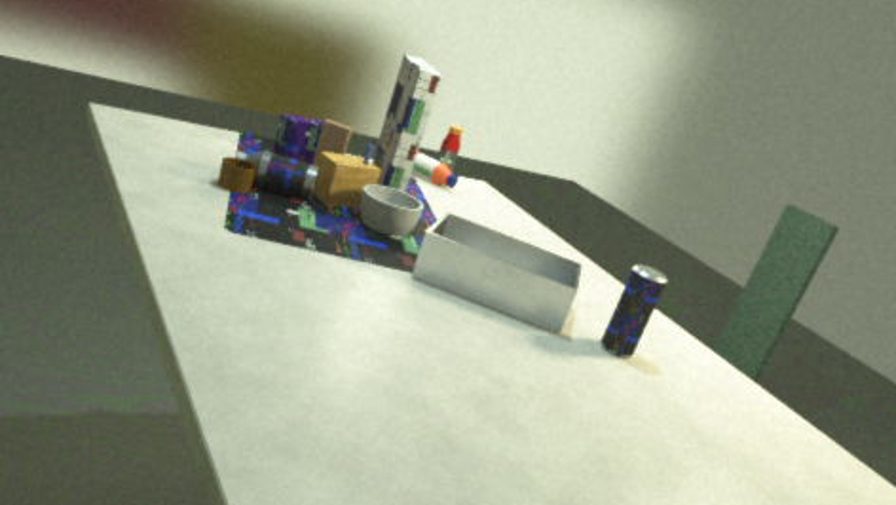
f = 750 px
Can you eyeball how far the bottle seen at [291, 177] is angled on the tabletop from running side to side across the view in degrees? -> 3
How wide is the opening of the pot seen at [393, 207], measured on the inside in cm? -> 9.7
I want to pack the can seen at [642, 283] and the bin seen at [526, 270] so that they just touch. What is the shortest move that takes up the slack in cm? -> 6.3
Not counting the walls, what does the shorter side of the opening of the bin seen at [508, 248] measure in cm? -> 13.4
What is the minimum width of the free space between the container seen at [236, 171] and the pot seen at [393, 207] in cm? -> 17.6
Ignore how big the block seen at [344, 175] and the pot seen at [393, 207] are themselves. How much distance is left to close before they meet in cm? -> 2.4
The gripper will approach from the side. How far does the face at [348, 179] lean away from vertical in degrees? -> 0
